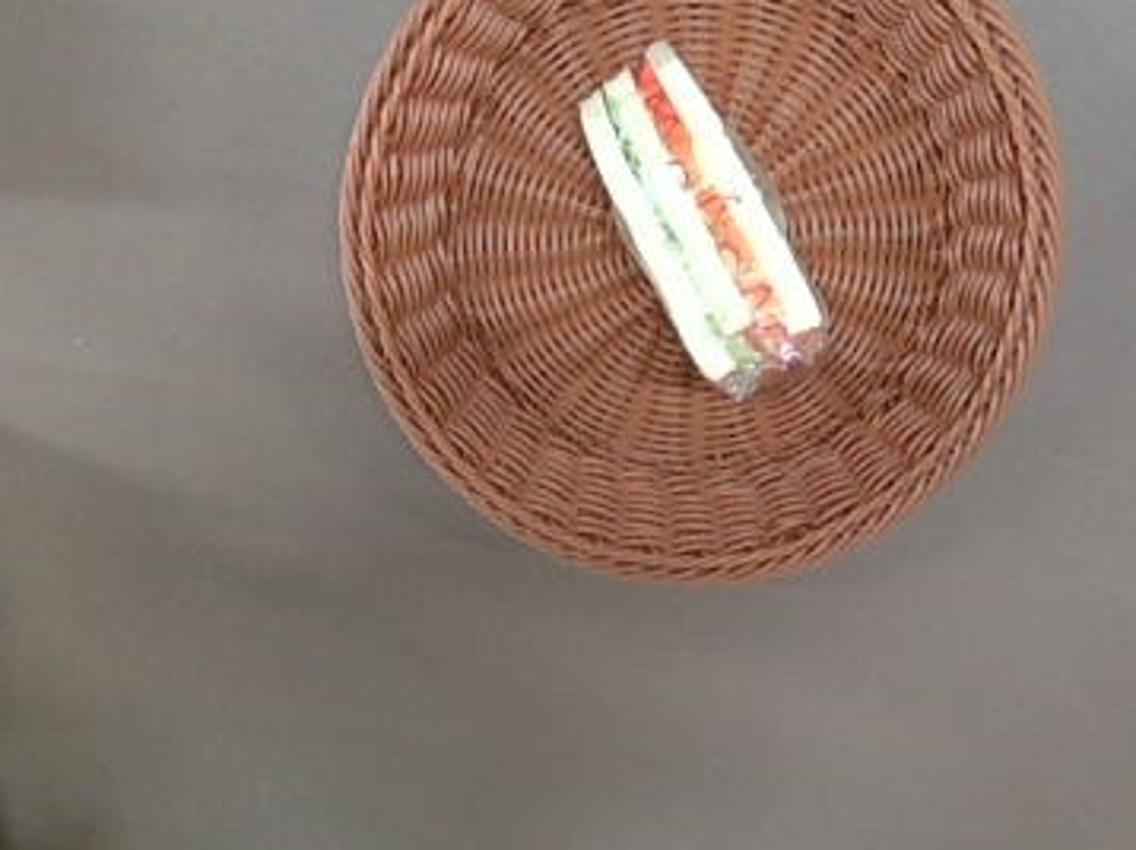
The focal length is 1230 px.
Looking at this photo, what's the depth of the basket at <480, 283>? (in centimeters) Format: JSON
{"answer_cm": 55.2}
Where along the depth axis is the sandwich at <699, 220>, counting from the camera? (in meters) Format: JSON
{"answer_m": 0.460}
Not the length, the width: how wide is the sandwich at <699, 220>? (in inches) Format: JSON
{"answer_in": 2.1}
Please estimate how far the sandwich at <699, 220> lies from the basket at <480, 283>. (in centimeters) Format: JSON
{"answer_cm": 13.0}
